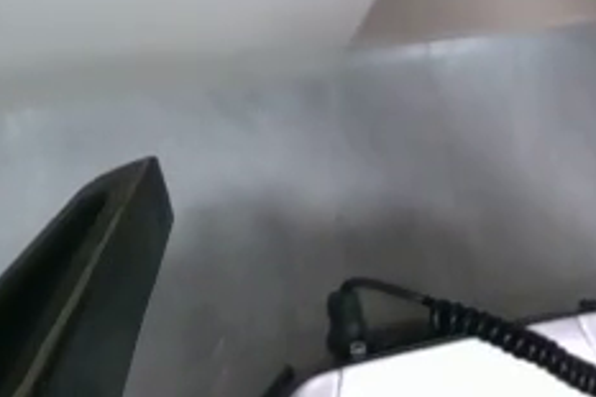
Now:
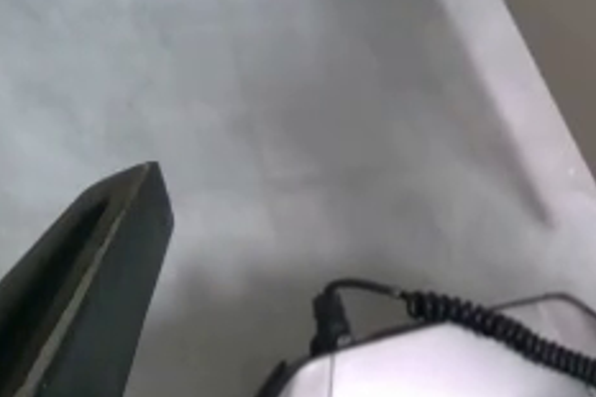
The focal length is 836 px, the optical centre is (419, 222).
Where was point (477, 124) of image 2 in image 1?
out of view
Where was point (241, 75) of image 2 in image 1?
[455, 184]
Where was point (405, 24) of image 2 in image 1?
out of view
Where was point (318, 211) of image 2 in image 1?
hidden
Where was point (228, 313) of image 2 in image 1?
out of view
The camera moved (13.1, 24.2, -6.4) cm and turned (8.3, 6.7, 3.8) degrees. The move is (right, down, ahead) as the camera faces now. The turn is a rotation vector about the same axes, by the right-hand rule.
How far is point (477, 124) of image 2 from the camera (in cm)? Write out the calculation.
Same point in image 1: out of view, so can't triangulate
Depth ≈ 98.5 cm
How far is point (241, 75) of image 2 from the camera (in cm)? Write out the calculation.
Same point in image 1: (455, 184)
Lens distortion: small
Without the rotation = (455, 184) rotated by (-8.3, -6.7, -3.8) degrees = (358, 306)
Disparity in y = 306 - 75 = 231 px
Pixels from centre = 306 - 222 = 84 px
Depth = (focal length * move down - pixels from centre * move ahead) / disparity = (836 * 24.2 - 84 * (-6.4)) / 231 = (20231.2 - (-537.6)) / 231 = 20768.8 / 231 = 89.9 cm
